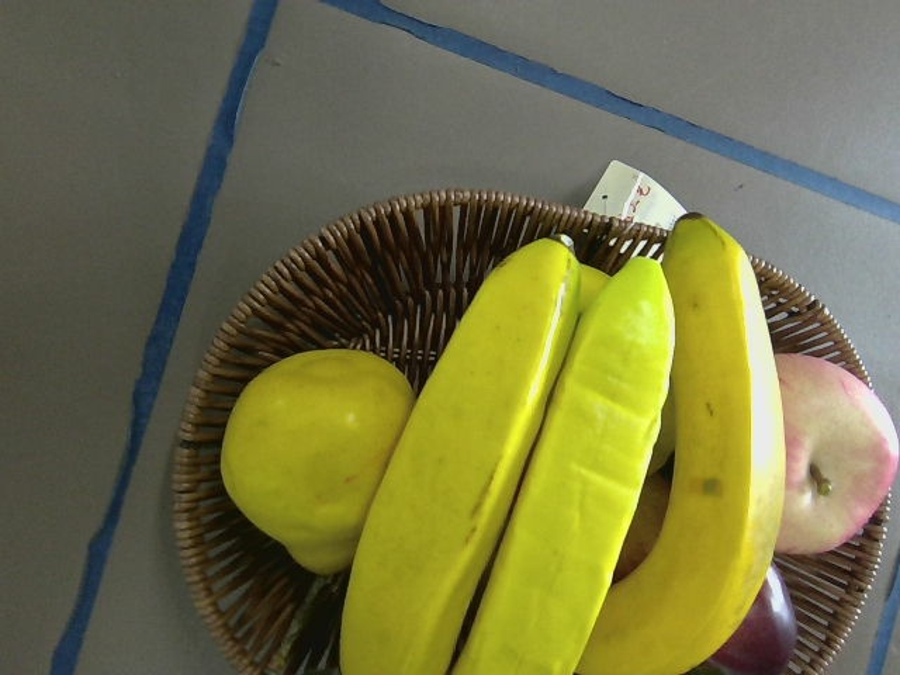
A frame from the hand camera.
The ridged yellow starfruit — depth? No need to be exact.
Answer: around 20 centimetres
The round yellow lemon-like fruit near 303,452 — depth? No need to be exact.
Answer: around 21 centimetres
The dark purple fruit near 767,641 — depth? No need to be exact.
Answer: around 27 centimetres
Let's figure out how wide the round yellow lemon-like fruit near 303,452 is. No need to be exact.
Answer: around 5 centimetres
